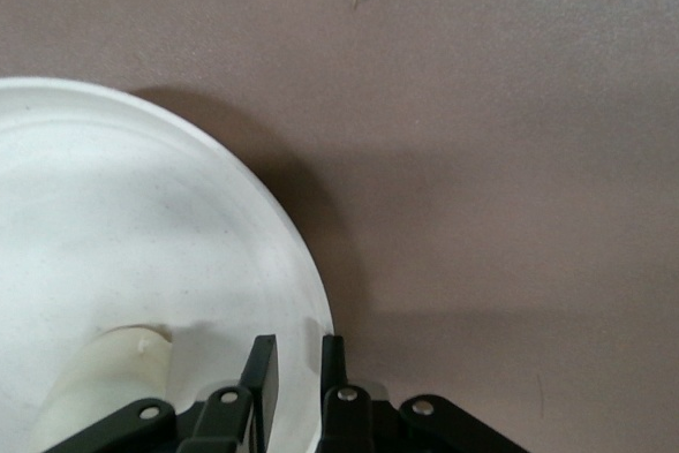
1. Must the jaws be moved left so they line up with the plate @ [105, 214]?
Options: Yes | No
Yes
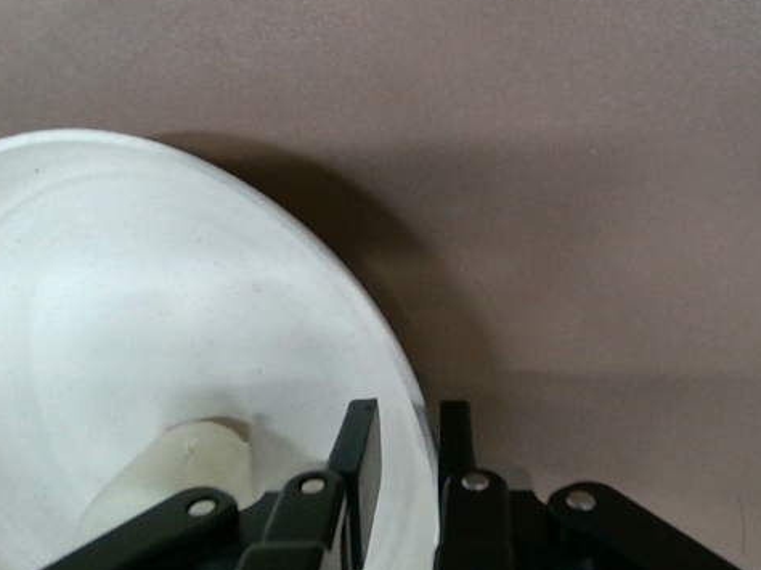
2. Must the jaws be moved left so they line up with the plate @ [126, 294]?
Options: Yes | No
Yes
